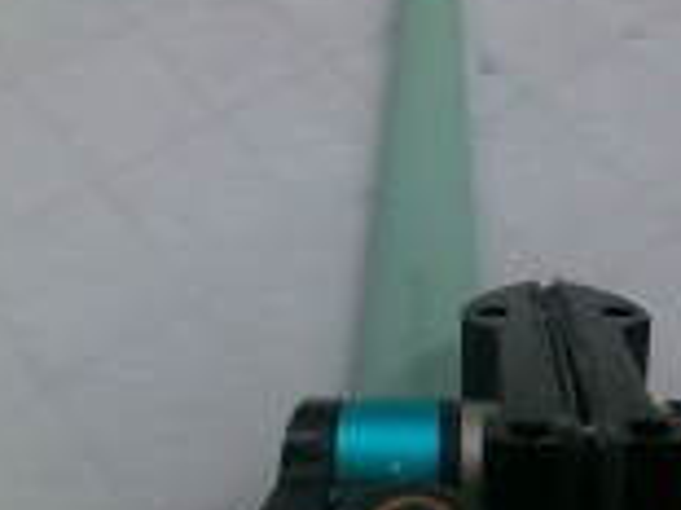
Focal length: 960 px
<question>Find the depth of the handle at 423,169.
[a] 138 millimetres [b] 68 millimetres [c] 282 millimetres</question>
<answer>a</answer>
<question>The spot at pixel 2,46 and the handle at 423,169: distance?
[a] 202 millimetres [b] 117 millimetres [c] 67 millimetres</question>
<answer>c</answer>
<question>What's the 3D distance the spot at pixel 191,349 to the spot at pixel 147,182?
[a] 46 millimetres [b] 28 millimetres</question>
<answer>b</answer>
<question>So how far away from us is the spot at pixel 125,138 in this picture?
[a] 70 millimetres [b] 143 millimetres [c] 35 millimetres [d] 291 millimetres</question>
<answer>b</answer>
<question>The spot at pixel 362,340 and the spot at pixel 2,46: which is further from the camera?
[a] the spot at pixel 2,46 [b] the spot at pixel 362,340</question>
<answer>a</answer>
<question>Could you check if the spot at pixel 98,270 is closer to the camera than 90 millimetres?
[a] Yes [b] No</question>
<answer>b</answer>
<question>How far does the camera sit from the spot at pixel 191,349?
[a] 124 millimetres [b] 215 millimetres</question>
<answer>a</answer>
